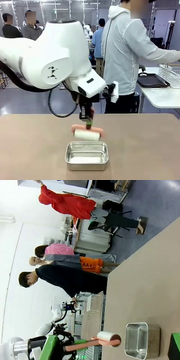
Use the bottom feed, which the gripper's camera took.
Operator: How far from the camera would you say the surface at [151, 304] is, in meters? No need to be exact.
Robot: 0.69 m from the camera.
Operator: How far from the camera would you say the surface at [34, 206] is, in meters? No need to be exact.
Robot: 4.41 m from the camera.
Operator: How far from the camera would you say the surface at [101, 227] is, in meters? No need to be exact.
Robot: 3.65 m from the camera.
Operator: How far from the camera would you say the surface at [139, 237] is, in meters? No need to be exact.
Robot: 2.92 m from the camera.
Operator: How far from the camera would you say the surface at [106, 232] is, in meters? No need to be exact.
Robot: 4.31 m from the camera.
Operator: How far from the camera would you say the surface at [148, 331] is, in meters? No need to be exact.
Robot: 0.57 m from the camera.
